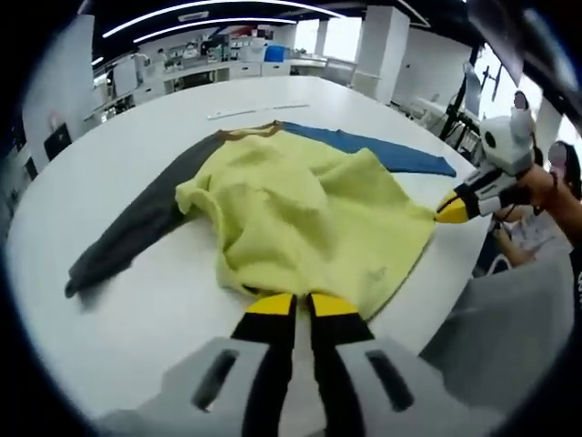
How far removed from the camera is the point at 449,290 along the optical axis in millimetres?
170

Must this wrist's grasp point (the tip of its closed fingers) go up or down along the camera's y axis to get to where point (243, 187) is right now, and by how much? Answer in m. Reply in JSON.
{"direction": "up", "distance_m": 0.075}

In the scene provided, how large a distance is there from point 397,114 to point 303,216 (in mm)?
758

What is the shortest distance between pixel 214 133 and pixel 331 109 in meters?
0.369

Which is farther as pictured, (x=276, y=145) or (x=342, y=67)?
(x=342, y=67)

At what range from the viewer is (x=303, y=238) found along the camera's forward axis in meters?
0.166

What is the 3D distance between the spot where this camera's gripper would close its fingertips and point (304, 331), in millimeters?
53

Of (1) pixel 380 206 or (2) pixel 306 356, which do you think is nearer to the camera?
(2) pixel 306 356

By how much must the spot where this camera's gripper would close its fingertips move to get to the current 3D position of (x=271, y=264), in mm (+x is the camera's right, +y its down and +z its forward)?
(-18, -13, 15)

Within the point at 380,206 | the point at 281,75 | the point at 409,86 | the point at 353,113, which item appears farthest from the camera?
the point at 409,86

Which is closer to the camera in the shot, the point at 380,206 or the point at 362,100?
the point at 380,206

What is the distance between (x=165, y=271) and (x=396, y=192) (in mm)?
305

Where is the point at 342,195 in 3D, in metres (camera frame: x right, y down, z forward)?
(0.056, -0.024, 0.243)

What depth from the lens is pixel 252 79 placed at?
802mm

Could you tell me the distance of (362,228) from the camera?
0.703ft

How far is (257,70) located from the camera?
185.1 cm

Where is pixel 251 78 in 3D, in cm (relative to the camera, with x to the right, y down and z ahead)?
(-25.6, -72.3, 81.8)

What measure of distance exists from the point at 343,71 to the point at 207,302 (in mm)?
2985

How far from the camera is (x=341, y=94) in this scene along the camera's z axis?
71.4 cm

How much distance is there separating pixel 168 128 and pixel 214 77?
294.9cm

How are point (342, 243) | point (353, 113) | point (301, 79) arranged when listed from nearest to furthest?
point (342, 243), point (353, 113), point (301, 79)

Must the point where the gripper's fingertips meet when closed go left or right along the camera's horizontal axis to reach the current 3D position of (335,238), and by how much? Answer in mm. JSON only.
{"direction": "right", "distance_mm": 37}

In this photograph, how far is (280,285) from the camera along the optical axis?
126 mm

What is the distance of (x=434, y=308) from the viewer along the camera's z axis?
0.515 ft

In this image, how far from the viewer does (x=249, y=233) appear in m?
0.149

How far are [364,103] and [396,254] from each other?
0.704 meters

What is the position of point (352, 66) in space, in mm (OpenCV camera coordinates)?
(756, -2106, 2054)
